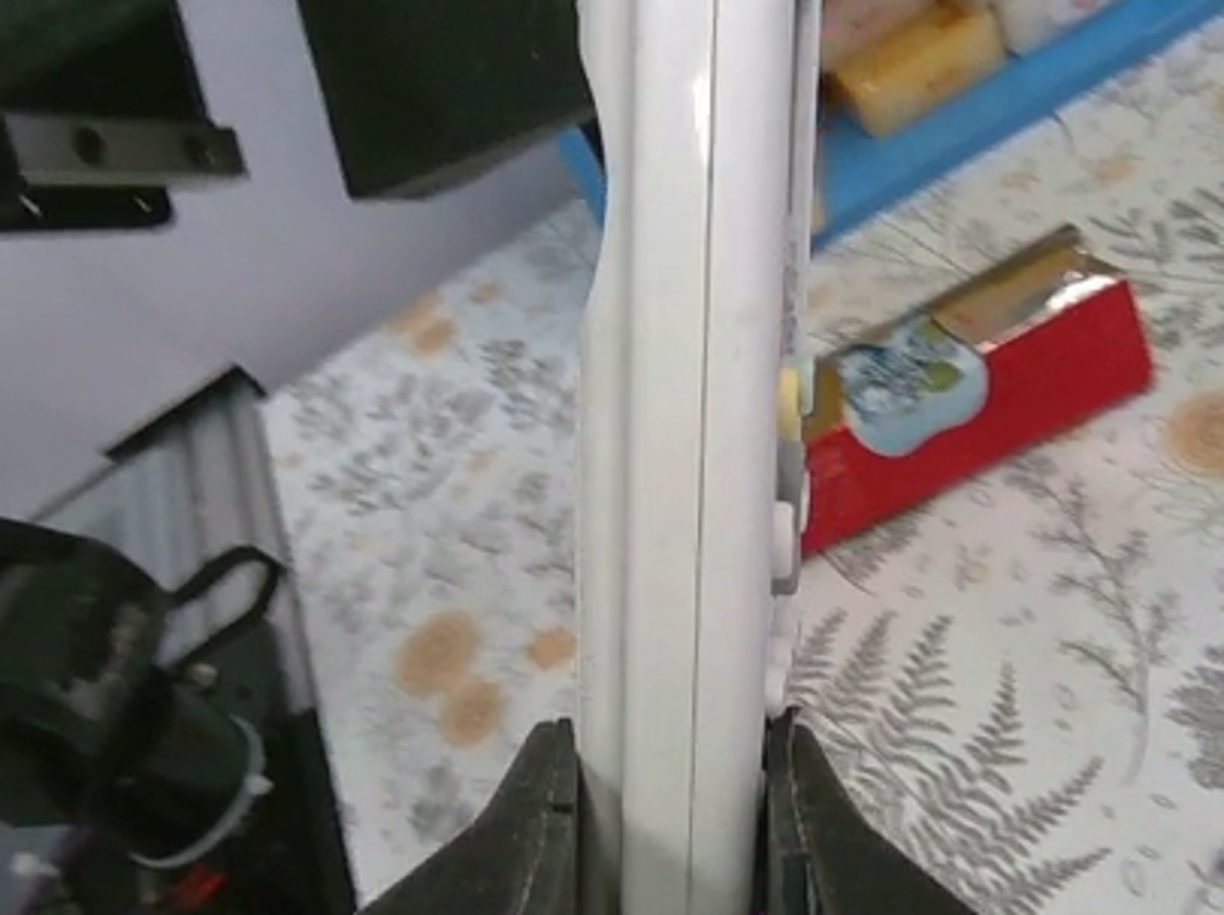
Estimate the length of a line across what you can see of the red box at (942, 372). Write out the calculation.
Physical size ~ 5.8 cm
Edge pixels: (912, 314), (991, 464)
Size in pixels = sqrt((991 - 912)**2 + (464 - 314)**2) = 170 px
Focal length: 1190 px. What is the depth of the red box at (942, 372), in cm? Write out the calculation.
Depth = focal length * physical size / size in pixels = 1190 * 5.8 / 170 = 40.6 cm
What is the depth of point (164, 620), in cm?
40.9
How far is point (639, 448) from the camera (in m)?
0.108
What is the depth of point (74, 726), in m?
0.370
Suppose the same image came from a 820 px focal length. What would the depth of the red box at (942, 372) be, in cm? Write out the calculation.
Depth = focal length * physical size / size in pixels = 820 * 5.8 / 170 = 28.0 cm
